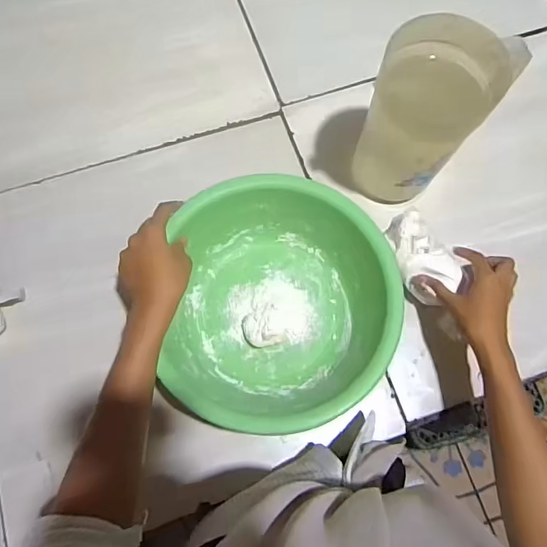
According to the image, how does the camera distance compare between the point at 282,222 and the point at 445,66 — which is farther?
the point at 282,222

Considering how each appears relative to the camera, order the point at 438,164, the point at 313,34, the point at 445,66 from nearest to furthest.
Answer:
the point at 445,66 → the point at 438,164 → the point at 313,34

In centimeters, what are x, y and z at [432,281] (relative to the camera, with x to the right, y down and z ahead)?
(19.3, 1.0, 55.2)

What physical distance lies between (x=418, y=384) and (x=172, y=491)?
0.35m

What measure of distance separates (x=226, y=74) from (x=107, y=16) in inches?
8.36

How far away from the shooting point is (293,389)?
56.8 cm

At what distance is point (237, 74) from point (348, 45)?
0.19 m

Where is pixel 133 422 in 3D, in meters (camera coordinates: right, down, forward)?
(-0.137, 0.146, 0.442)

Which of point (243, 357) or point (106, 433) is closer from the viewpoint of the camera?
point (106, 433)

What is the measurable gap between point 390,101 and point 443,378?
0.35 metres

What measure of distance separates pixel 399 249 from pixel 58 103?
22.67 inches

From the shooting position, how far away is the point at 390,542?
0.941ft

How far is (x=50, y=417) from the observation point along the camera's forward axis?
581 millimetres

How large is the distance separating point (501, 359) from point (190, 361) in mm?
351

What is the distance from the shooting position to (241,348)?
592mm

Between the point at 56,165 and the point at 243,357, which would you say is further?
the point at 56,165

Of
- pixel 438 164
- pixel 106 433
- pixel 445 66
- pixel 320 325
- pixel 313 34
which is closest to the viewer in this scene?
pixel 106 433

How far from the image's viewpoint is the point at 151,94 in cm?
75.5

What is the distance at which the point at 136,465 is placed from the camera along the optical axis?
1.444 ft

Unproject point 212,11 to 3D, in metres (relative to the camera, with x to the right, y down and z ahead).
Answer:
(-0.101, -0.434, 0.752)

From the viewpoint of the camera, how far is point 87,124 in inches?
28.63

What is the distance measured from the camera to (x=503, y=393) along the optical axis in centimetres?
47.3

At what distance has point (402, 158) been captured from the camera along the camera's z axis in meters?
0.56
